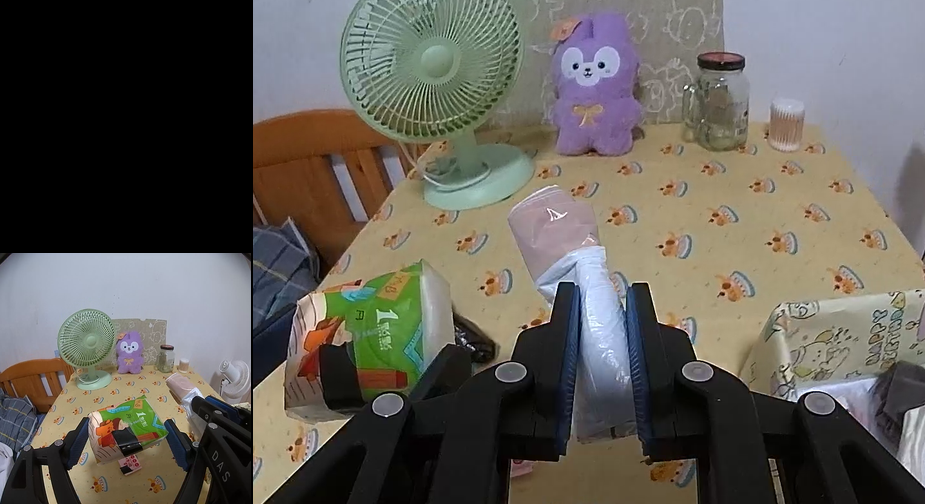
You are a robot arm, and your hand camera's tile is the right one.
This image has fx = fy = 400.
depth at the cotton-swab tub at (788, 125): 553 mm
the purple plush at (595, 96) est. width: 126 mm
viewer distance to the green desk fan at (437, 77): 384 mm
